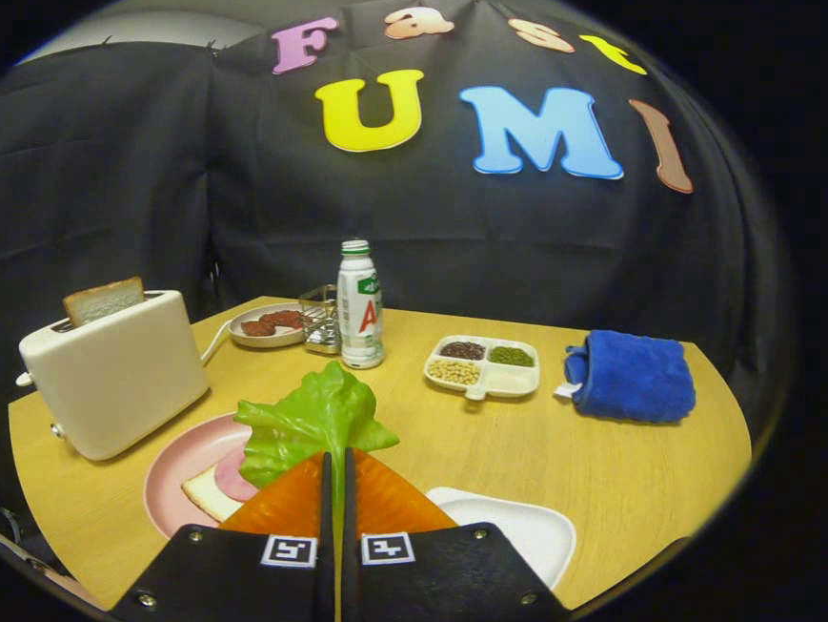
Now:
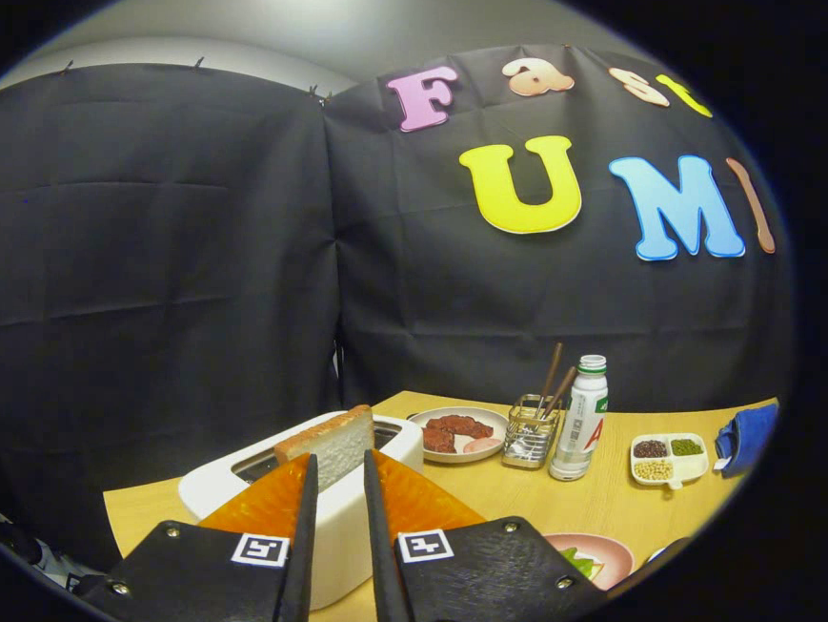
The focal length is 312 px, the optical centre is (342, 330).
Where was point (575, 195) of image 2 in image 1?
[416, 117]
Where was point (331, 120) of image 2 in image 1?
[217, 70]
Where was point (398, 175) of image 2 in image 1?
[262, 108]
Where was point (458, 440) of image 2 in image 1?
[278, 330]
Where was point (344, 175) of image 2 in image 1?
[219, 111]
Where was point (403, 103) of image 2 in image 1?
[280, 51]
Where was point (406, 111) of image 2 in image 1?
[280, 57]
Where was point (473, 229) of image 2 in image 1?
[320, 151]
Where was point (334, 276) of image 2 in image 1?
[204, 201]
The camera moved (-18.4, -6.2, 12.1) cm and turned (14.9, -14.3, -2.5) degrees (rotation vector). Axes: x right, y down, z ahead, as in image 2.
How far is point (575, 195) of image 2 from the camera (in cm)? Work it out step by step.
Same point in image 1: (416, 117)
Lens distortion: too large to triangulate
Depth by eye ≈ 50.0 cm
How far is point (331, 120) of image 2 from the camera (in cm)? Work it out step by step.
Same point in image 1: (217, 70)
Lens distortion: too large to triangulate
Depth by eye ≈ 98.1 cm
